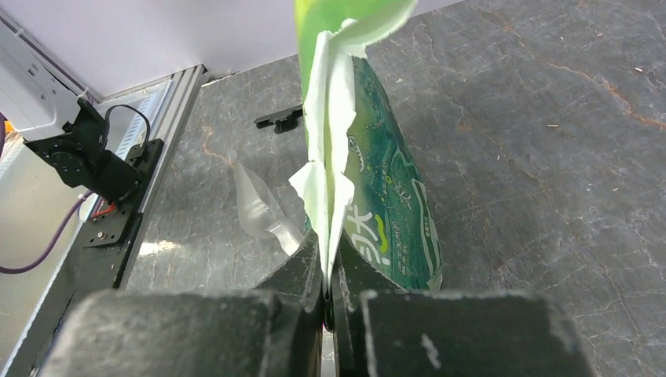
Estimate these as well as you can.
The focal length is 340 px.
Determine whether the black clip at (285,118) is positioned to the right of the gripper in the frame.
(1) Yes
(2) No
=> (2) No
What's the along-axis gap between the gripper tips and the scoop at (267,224)?
(1) 0.238 m
(2) 0.116 m
=> (2) 0.116 m
By how much should the gripper move forward to bring its tips level with the black clip at (285,118)?
(1) 0.148 m
(2) 0.309 m
=> (2) 0.309 m
Please report the left/right offset of the scoop at (267,224) from the gripper.
(1) right by 0.064 m
(2) left by 0.064 m
=> (2) left by 0.064 m
